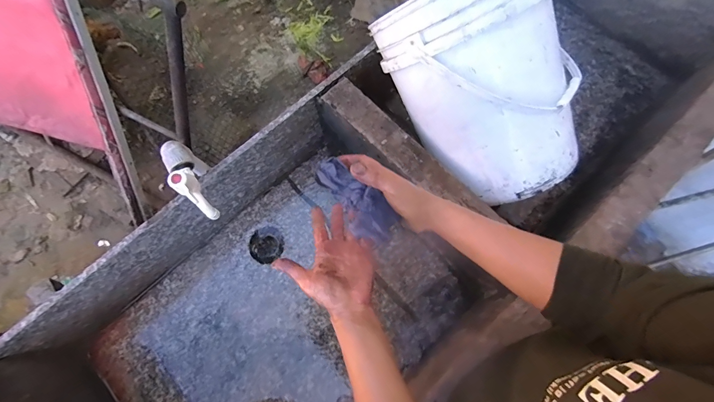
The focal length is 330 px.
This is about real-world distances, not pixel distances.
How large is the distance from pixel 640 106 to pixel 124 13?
225.5 centimetres

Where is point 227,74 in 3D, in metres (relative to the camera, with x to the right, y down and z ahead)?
(-0.700, -0.687, 1.784)

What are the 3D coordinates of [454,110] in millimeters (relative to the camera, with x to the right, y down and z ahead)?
(160, -148, 537)

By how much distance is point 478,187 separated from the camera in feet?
2.00

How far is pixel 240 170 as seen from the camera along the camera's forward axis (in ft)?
2.17

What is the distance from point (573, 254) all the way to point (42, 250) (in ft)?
6.89

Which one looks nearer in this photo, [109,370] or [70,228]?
[109,370]

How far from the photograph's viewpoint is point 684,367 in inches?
8.40

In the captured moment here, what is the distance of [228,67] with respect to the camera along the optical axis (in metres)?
1.80

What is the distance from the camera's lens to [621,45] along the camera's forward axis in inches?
36.58

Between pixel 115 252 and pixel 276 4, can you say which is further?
pixel 276 4

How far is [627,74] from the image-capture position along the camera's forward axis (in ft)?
2.96

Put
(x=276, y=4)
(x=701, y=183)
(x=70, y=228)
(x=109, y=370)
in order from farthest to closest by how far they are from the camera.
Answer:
(x=276, y=4) > (x=70, y=228) > (x=701, y=183) > (x=109, y=370)

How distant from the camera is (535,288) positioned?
13.69 inches

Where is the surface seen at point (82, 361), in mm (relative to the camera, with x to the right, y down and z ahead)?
(-561, 327, 672)

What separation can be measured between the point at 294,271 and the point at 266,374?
41.9 centimetres

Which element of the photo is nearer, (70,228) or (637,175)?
(637,175)

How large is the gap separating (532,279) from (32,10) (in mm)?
1559

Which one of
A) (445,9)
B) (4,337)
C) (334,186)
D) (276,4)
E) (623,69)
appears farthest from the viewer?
(276,4)

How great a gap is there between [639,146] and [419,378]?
66.6 cm

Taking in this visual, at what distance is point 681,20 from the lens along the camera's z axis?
0.82 m

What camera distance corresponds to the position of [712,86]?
2.134 ft

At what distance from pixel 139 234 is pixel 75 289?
13.7 cm
